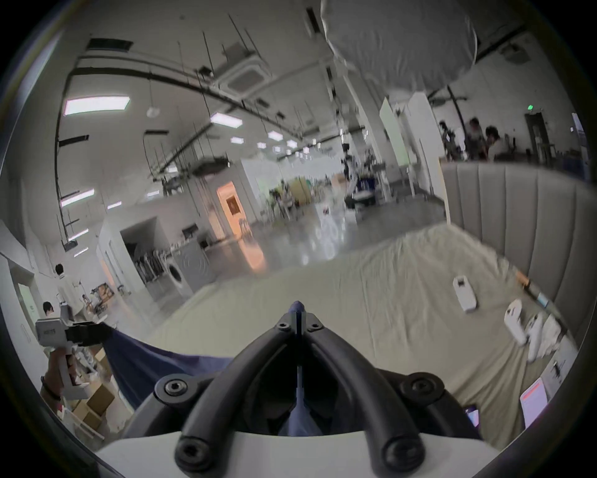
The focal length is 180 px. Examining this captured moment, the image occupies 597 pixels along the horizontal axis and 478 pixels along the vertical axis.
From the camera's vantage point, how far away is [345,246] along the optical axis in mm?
2470

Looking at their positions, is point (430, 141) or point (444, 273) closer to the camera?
point (444, 273)

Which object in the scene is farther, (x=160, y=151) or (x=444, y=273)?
(x=160, y=151)

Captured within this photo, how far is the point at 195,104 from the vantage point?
397.6 centimetres

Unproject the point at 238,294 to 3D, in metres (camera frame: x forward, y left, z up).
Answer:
(1.157, 0.418, -0.386)

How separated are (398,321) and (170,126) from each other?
25.015ft

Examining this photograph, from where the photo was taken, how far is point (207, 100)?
12.840 feet

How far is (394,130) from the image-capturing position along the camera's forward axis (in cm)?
299.4

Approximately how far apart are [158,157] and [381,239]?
874.7 cm

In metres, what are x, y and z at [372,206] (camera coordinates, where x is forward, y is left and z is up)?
(3.896, -1.749, 0.772)

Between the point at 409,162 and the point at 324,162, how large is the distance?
4261 millimetres

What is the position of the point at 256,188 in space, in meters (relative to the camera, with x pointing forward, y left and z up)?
(7.202, 1.774, 2.177)

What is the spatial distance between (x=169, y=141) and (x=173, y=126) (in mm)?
1019

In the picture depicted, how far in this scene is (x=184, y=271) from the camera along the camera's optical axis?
2.402 m

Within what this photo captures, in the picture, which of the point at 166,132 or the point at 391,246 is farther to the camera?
the point at 166,132

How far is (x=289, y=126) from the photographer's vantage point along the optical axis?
22.163ft

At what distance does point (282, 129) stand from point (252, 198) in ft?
10.465

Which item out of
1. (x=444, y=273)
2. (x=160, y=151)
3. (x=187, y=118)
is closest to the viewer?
(x=444, y=273)

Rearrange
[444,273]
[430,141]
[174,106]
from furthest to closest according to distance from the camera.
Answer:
[174,106], [430,141], [444,273]

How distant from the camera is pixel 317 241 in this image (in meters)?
3.158

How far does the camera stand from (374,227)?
2.794 metres

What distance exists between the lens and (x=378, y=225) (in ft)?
9.147

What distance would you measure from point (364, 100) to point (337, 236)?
189.92 inches
